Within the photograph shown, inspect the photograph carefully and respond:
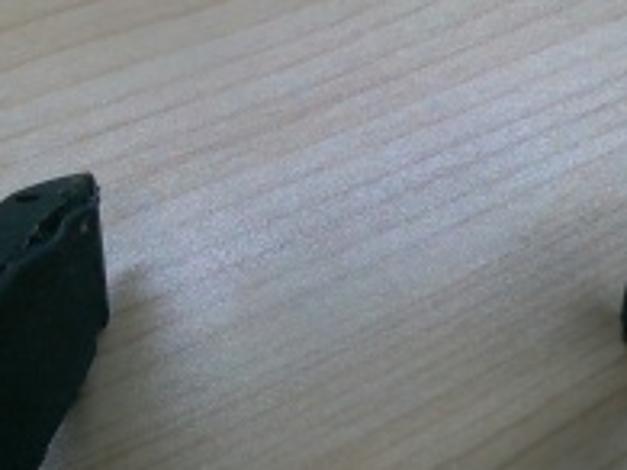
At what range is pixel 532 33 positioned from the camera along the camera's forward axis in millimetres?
127

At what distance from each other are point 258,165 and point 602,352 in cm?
6.0

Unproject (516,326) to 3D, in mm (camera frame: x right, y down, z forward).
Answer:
(30, 13, 105)

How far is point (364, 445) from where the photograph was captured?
98 millimetres

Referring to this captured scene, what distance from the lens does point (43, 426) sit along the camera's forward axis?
77 mm

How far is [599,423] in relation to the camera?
10.0 cm

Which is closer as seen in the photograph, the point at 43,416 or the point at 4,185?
the point at 43,416

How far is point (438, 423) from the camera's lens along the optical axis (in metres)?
0.10

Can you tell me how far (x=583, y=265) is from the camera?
10.9 cm

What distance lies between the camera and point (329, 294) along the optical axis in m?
0.11

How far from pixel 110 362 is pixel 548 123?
0.265ft

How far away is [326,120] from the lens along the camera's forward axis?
0.12 meters

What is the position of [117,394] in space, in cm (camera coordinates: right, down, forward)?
(-2.8, 2.2, 10.0)

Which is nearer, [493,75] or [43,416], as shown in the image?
[43,416]

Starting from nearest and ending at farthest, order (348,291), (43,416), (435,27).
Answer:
(43,416)
(348,291)
(435,27)

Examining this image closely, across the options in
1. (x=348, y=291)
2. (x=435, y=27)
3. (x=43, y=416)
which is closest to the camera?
(x=43, y=416)

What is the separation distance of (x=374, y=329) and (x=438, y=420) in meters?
0.01

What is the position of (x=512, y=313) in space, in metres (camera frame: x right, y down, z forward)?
(0.030, 0.012, 0.106)

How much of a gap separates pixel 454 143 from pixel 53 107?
2.74 inches

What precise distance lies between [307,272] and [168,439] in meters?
0.03

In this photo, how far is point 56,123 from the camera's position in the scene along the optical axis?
0.12 metres

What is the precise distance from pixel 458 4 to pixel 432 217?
0.148 feet
